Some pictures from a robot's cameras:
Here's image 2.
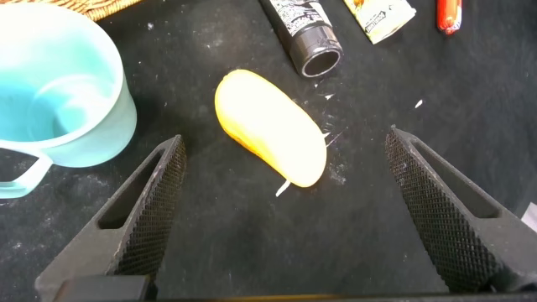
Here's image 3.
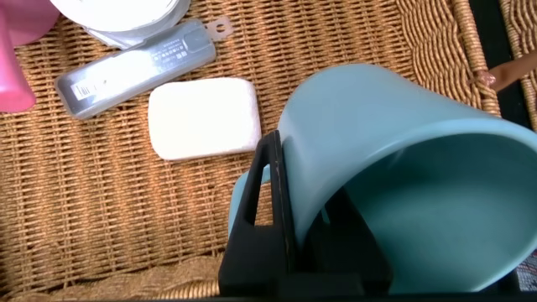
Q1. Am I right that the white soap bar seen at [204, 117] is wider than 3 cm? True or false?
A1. true

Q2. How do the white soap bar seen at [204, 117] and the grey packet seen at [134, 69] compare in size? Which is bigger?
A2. the grey packet

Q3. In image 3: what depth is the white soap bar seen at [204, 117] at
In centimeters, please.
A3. 20.6 cm

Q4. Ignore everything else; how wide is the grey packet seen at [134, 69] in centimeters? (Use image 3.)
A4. 3.6 cm

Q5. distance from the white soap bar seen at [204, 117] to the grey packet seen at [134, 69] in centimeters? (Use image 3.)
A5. 7.2 cm

